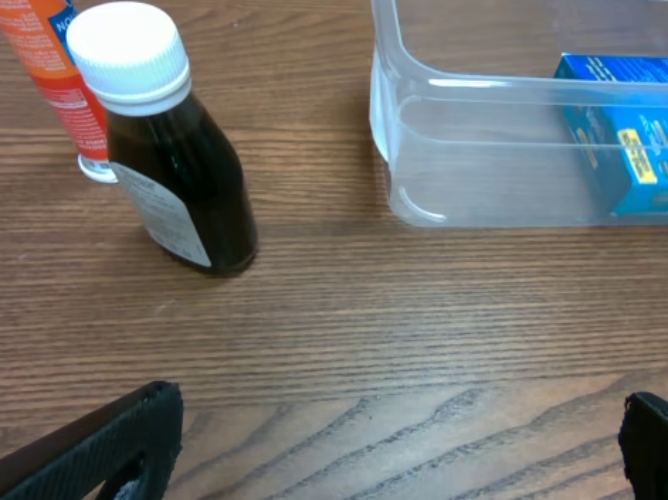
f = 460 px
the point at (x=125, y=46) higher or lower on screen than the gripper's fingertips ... higher
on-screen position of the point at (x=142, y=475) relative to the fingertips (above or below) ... below
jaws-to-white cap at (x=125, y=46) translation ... 76 millimetres left, then 67 millimetres up, then 68 millimetres forward
